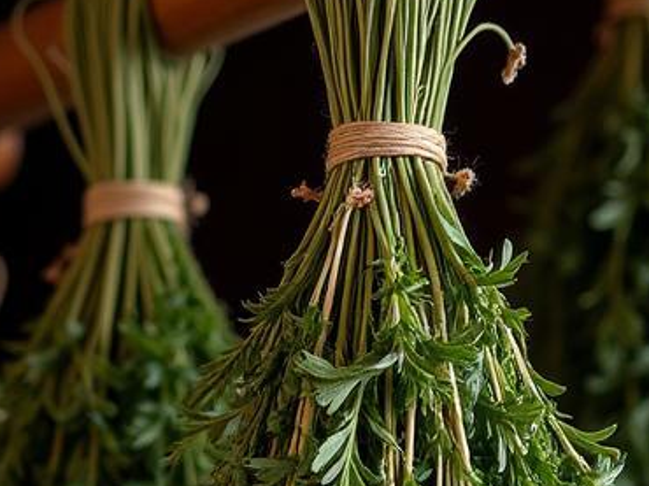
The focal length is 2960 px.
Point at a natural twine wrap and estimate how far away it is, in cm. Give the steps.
Pixel: (385, 141)
Edge pixels: (325, 141), (448, 142)
Apparent size = sqrt((448 - 325)^2 + (142 - 141)^2) = 123 px
Real size ≈ 3.1 cm
Depth = focal length * real size / apparent size = 2960 * 3.1 / 123 = 74.6 cm
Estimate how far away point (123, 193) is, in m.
0.89
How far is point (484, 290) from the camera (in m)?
0.75
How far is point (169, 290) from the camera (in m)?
0.88
